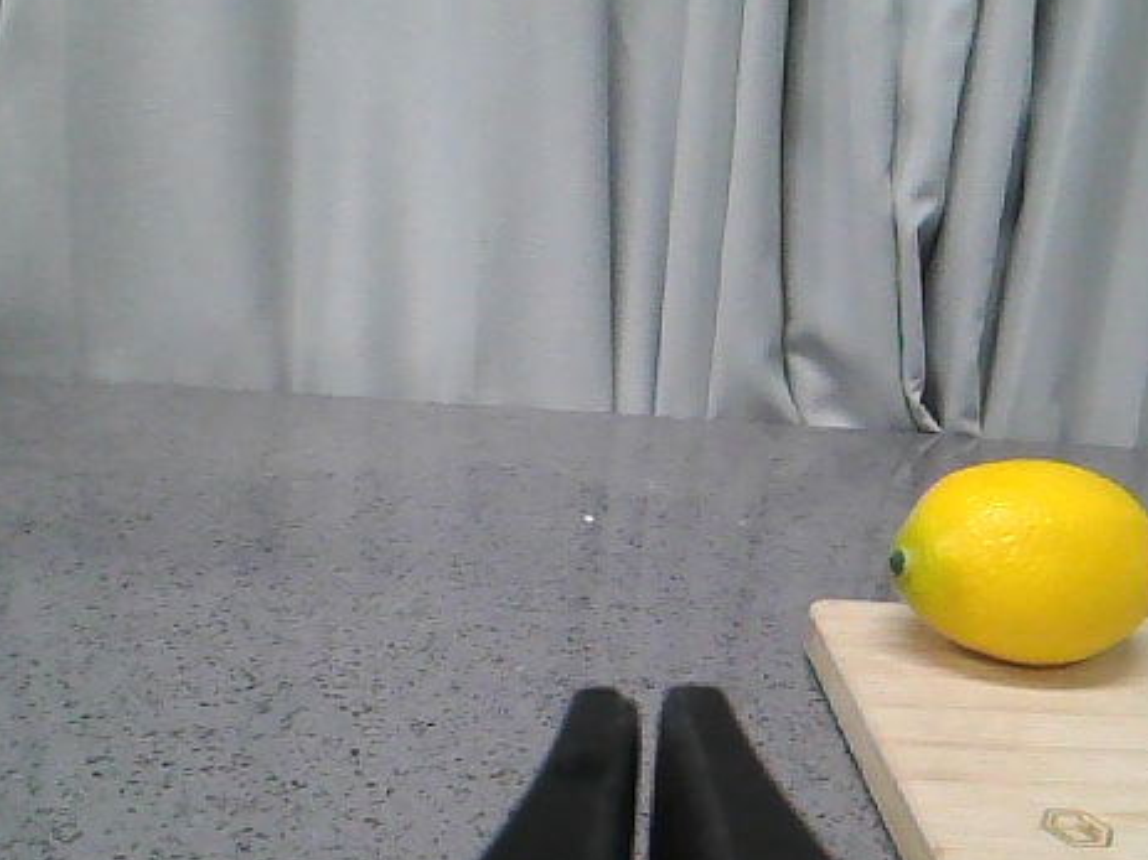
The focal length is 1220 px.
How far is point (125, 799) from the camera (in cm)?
32.1
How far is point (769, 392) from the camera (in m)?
0.761
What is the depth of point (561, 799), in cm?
9.0
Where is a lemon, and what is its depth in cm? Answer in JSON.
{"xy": [1027, 561], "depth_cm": 36.6}
